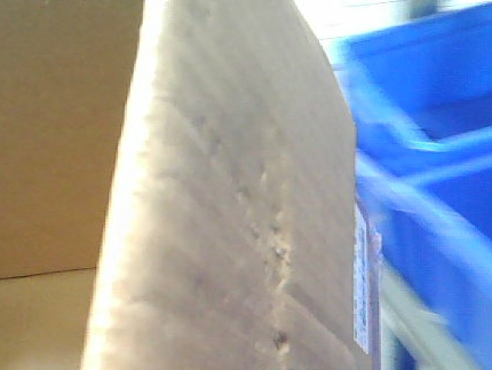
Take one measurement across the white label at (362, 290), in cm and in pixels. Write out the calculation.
Real size ≈ 5.3 cm
Edge pixels: (362, 214), (362, 347)
Size in pixels = 347 - 214 = 133 px
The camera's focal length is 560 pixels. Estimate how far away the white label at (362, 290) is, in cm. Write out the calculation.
Depth = focal length × real size / size in pixels = 560 × 5.3 / 133 = 22.3 cm
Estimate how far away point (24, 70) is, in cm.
22.5
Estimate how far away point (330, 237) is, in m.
0.171
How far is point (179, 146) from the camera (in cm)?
9.9
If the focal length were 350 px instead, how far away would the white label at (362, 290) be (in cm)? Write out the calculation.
Depth = focal length × real size / size in pixels = 350 × 5.3 / 133 = 13.9 cm
